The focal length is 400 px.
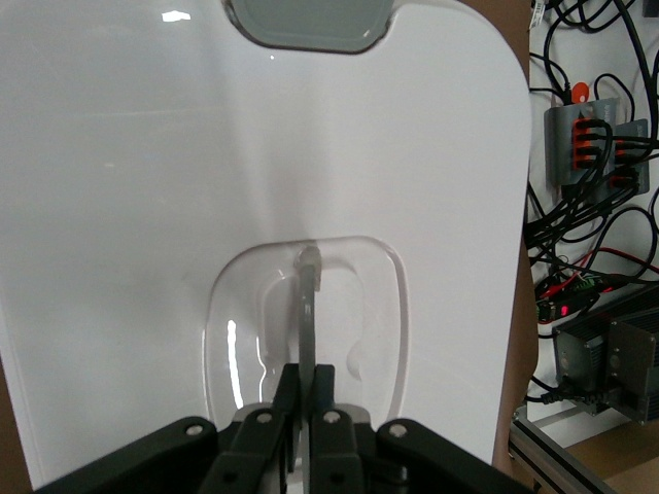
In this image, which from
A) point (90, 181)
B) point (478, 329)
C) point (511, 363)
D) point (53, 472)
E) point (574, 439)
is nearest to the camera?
point (90, 181)

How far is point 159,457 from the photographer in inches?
3.90

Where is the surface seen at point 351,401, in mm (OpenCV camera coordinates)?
(10, 77, 203)

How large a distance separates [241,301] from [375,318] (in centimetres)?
6.6

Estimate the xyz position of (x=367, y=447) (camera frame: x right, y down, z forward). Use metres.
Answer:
(0.010, 0.055, 0.111)

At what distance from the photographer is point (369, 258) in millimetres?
190

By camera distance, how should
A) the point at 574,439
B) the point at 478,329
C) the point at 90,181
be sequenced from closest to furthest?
the point at 90,181 → the point at 478,329 → the point at 574,439

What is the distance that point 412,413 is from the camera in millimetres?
217

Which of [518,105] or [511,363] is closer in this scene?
[518,105]

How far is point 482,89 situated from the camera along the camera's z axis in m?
0.183

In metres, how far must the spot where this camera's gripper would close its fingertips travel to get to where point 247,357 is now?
0.039

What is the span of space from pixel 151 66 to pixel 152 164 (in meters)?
0.035

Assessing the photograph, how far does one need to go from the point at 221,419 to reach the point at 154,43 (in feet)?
0.538

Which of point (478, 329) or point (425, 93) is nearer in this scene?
point (425, 93)

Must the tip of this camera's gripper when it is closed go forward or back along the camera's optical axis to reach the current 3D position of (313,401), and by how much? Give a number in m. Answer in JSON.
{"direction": "back", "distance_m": 0.032}

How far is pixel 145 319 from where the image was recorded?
169 millimetres

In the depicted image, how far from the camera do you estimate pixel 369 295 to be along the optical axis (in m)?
0.195

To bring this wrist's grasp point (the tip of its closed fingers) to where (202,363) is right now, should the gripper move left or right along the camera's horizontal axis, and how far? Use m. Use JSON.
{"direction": "left", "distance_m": 0.049}

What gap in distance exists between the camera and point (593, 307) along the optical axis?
0.567 meters

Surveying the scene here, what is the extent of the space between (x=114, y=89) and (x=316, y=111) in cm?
7.5

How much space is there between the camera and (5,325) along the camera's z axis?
0.152 meters

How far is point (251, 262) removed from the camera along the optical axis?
0.175m

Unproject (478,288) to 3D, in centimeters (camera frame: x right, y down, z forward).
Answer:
(7.7, 2.0, 21.2)

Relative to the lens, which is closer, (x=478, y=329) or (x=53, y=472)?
(x=53, y=472)

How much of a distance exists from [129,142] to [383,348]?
147mm

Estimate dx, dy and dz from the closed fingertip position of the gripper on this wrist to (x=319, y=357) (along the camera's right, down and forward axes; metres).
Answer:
(0.004, -0.011, 0.028)
